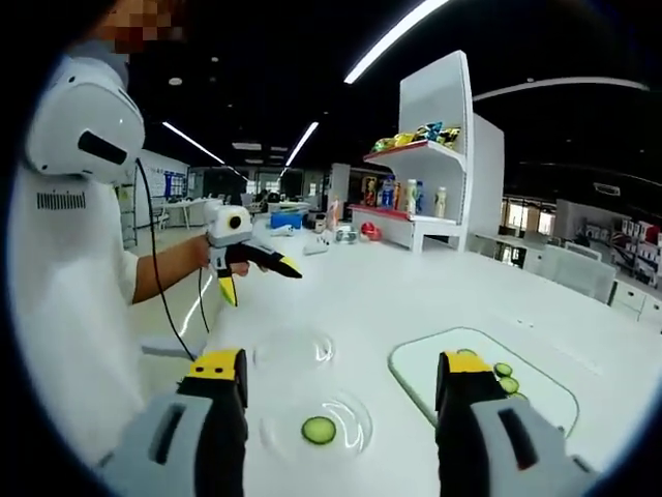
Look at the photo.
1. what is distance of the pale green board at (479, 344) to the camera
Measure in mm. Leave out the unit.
290
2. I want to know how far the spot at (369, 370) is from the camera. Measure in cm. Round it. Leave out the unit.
25
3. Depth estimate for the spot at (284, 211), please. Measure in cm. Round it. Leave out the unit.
138
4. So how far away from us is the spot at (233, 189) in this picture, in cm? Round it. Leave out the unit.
607
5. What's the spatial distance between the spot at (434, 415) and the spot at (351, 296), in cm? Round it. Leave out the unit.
33
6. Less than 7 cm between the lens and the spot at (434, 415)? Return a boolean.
False
